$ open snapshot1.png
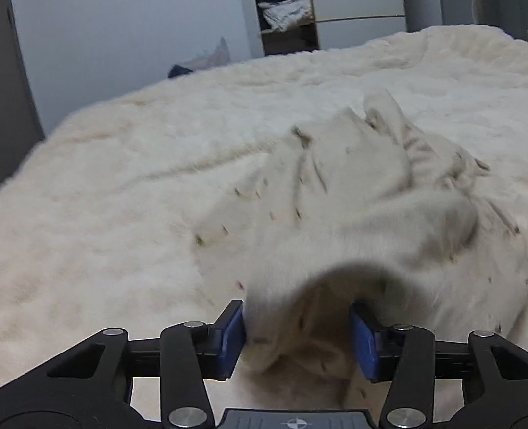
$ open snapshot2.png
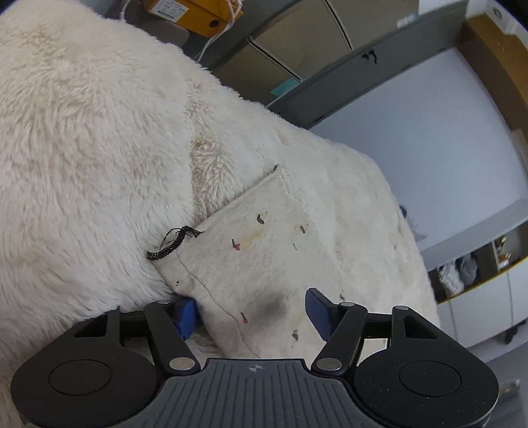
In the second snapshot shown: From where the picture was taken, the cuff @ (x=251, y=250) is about 0.163 meters away.
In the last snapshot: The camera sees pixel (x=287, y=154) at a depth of 0.285 meters.
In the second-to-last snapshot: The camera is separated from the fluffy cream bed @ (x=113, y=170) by 0.552 meters.
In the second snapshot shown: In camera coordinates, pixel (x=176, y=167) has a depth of 0.136 meters.
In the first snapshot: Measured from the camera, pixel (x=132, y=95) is 1.125 meters away.
